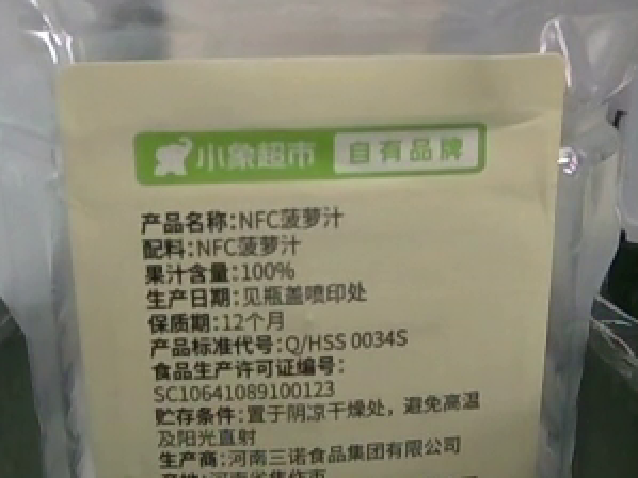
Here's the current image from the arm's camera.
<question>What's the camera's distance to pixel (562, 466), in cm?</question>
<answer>11.9</answer>
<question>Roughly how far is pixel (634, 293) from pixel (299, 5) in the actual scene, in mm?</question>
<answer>484</answer>
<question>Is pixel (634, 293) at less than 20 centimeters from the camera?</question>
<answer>No.</answer>
